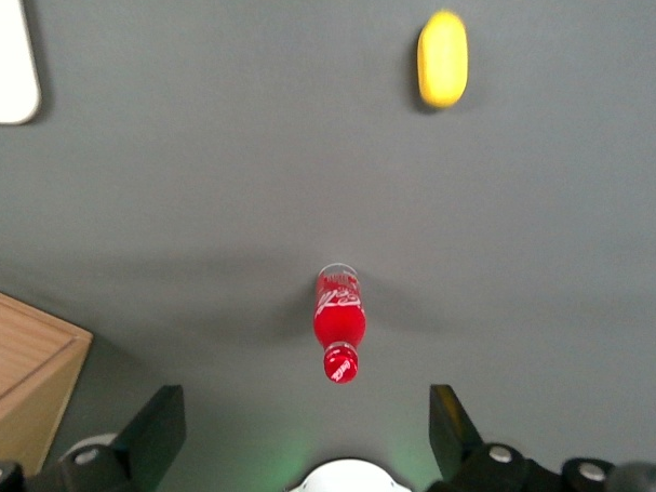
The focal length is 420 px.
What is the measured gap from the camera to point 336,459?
0.574 meters

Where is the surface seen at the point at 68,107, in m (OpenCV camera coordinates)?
(-0.277, -0.148, 0.442)

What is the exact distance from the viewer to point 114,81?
0.436 metres

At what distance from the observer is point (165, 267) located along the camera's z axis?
493 mm

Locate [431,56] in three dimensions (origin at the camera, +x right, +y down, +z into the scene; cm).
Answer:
(10.0, -18.2, 40.0)

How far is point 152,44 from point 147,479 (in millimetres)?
435

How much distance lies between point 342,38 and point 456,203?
21.8 cm

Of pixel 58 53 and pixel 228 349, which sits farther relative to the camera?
pixel 228 349

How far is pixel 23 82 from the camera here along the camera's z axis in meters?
0.433

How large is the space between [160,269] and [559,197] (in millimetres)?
474

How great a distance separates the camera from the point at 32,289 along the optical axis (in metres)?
0.497

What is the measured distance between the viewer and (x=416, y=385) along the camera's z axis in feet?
1.783

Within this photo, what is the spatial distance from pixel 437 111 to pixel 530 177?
13.2 cm

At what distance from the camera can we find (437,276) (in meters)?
0.502

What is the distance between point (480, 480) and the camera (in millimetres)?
84

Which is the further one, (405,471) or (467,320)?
(405,471)

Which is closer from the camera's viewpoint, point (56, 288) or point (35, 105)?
point (35, 105)

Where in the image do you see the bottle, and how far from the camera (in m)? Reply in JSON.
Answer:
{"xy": [339, 328], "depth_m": 0.362}
